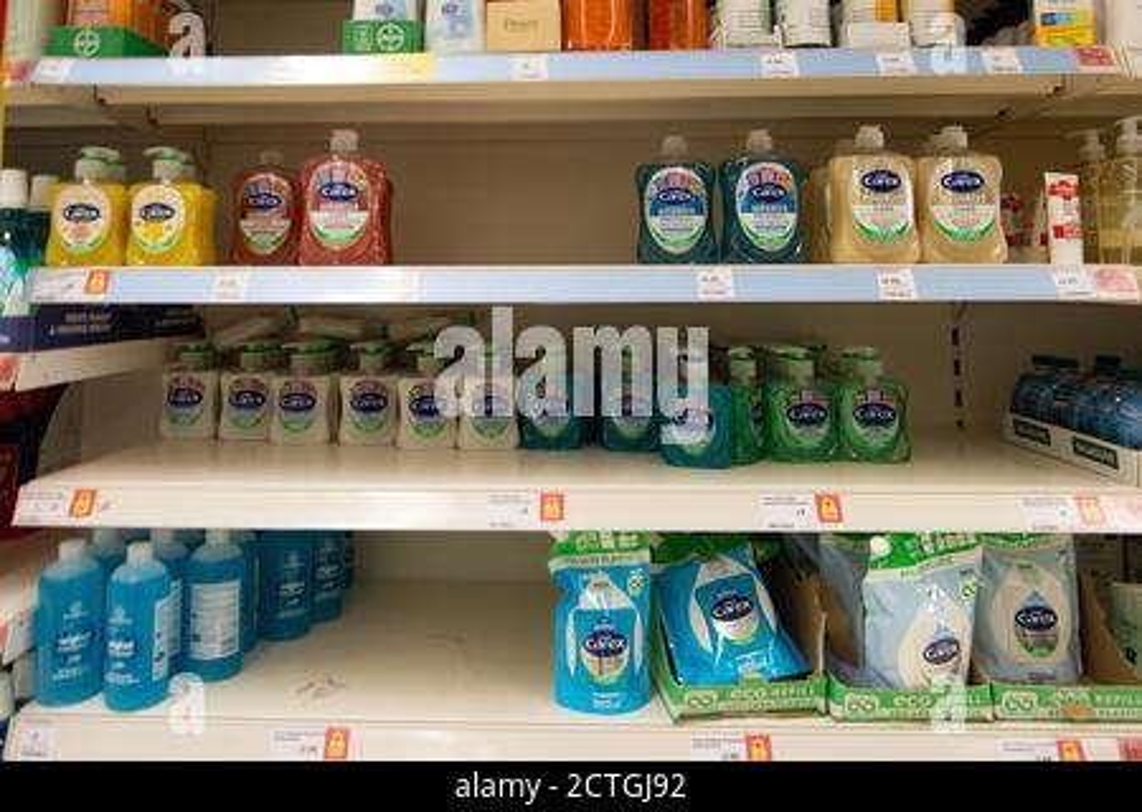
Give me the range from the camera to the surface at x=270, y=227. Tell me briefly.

Roughly 125.6 cm.

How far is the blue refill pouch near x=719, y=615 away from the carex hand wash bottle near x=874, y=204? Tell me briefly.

Close to 49.5 cm.

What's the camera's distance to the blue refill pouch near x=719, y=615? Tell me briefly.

Depth: 114.0 cm.

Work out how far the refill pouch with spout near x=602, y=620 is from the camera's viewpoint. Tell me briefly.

Its depth is about 111.4 cm.

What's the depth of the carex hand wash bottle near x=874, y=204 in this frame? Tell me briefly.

It's 114.8 cm away.

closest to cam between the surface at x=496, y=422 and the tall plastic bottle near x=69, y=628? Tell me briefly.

The tall plastic bottle near x=69, y=628, I think.

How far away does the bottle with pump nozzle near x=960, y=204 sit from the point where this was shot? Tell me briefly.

I'd estimate 115.0 cm.

